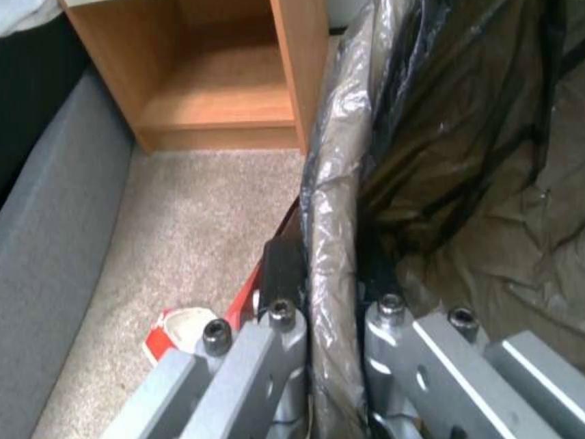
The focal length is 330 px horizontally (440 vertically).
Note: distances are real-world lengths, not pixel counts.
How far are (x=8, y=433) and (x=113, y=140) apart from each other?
1.472 ft

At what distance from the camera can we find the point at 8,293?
513 millimetres

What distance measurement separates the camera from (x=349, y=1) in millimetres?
857

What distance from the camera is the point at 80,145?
65.7cm

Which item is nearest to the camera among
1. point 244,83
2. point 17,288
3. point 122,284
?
point 17,288

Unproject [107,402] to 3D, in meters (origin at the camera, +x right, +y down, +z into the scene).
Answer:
(-0.315, 0.234, 0.571)

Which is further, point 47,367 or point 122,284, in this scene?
point 122,284

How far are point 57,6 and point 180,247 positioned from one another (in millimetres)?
398

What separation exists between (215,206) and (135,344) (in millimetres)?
255

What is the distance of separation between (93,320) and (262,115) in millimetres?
459

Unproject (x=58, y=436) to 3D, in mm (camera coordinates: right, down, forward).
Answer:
(-390, 272, 557)

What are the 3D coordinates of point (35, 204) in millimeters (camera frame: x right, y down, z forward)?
(-430, -18, 557)

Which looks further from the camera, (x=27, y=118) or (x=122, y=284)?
(x=122, y=284)

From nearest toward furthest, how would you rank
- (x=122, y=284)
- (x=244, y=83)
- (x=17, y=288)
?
(x=17, y=288) < (x=122, y=284) < (x=244, y=83)

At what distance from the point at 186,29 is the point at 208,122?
1.141 ft

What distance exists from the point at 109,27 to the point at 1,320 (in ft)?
1.57

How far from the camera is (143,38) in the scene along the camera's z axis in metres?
0.82

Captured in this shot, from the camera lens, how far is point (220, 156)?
80.3 centimetres

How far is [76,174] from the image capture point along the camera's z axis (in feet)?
2.11

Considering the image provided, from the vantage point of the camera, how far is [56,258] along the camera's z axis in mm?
592

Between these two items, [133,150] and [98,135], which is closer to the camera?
[98,135]

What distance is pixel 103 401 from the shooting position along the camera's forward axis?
0.57 meters

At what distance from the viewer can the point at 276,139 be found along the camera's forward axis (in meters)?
0.76
